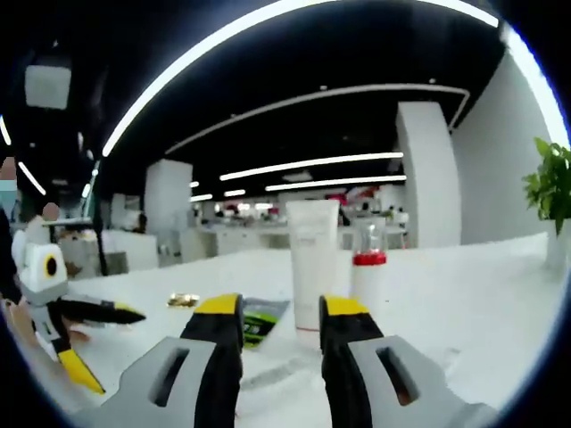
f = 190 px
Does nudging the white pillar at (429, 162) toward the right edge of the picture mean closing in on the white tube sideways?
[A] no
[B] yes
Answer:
A
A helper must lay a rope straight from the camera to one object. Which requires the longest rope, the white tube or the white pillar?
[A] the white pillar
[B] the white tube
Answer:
A
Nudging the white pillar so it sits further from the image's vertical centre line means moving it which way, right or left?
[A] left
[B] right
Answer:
B
